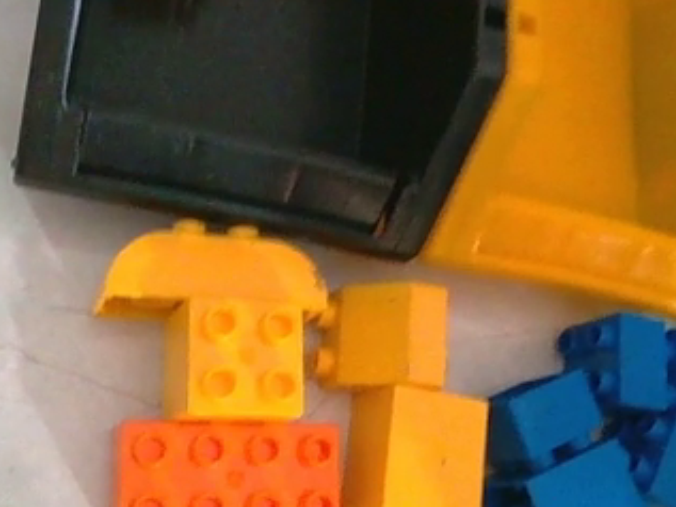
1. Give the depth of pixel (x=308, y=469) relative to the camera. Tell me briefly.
From the viewpoint of this photo, pixel (x=308, y=469) is 24.0 centimetres away.
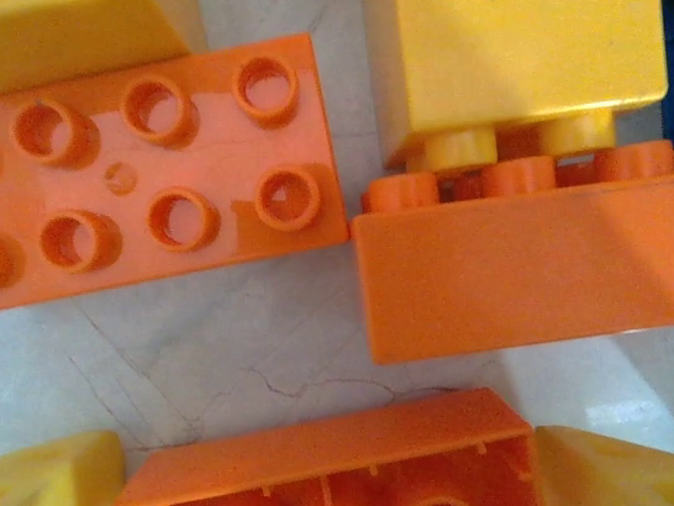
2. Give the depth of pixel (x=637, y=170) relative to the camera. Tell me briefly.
From the viewpoint of this photo, pixel (x=637, y=170) is 6.4 centimetres away.
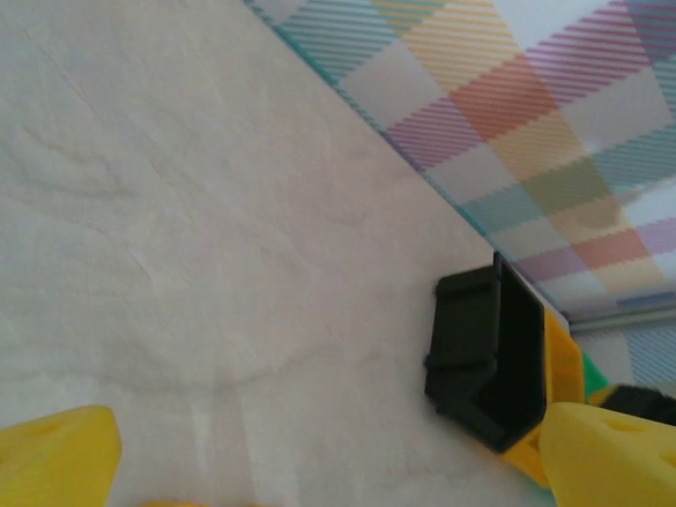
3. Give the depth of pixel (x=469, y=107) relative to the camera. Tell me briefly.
From the viewpoint of this photo, pixel (x=469, y=107) is 52.0 centimetres away.
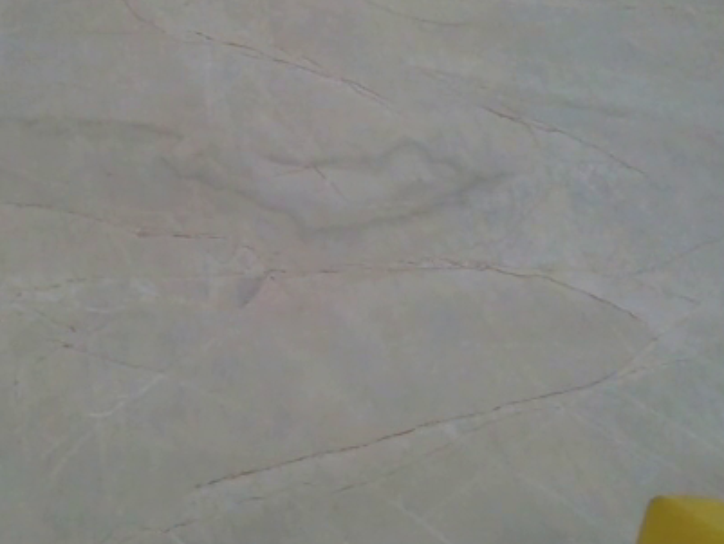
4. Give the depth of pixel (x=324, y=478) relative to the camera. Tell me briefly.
From the viewpoint of this photo, pixel (x=324, y=478) is 15.3 centimetres away.
